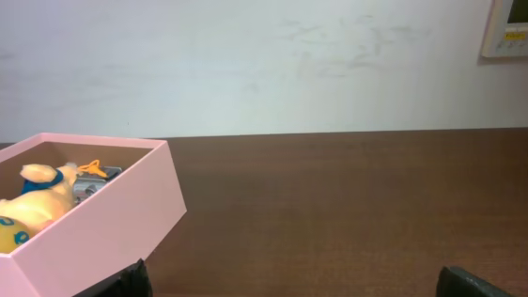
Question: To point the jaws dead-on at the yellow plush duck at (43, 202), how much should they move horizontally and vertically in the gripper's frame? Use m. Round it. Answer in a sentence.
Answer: It's 0.28 m left and 0.10 m down.

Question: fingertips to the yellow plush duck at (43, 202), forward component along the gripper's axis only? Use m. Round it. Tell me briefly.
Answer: Looks like 0.21 m.

